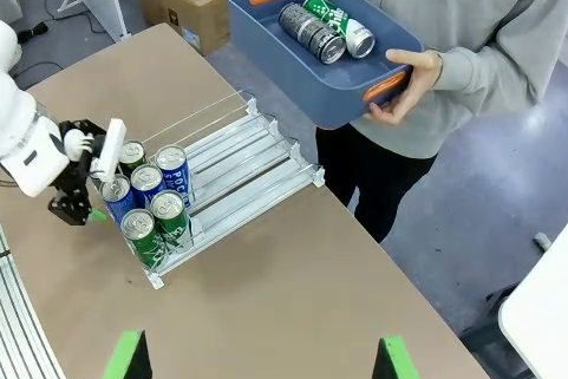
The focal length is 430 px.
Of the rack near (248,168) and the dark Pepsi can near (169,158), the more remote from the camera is the rack.
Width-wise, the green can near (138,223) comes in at 46 millimeters.
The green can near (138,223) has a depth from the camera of 624 millimeters.
